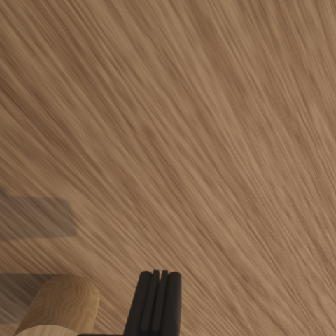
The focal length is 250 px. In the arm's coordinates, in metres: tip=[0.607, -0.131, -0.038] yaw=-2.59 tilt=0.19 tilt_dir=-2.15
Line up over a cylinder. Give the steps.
Cylinder: at (62, 308)
Where the gripper would land: (158, 228)
Offset right in the picture: about -0.049 m
Offset up in the picture: about -0.028 m
Picture right, in the arm's axes = (cos(yaw), sin(yaw)) = (cos(-2.59), sin(-2.59)) = (-0.852, -0.524)
Picture up, in the arm's axes = (-sin(yaw), cos(yaw)) = (0.524, -0.852)
Move = offset right * picture right + offset up * picture up = -0.049 * (-0.852, -0.524) + (-0.028) * (0.524, -0.852) = (0.027, 0.050) m
New position = tip + move = (0.607, -0.131) + (0.027, 0.050) = (0.634, -0.081) m
Length of the move = sqrt(0.027^2 + 0.050^2) = 0.057 m
Lined up before the move (within 0.02 m)? 0.057 >= 0.02, so no
